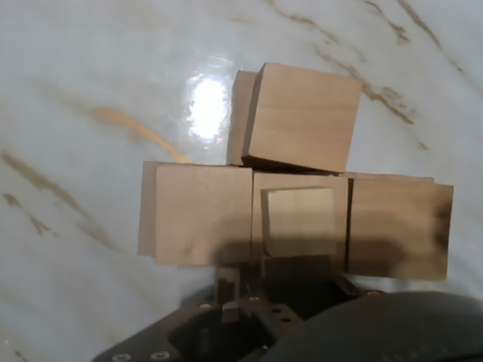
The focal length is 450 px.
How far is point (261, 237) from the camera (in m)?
0.228
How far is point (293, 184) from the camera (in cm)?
22.9
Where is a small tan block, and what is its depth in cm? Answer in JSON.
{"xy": [305, 100], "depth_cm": 22.5}
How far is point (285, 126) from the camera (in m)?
0.225
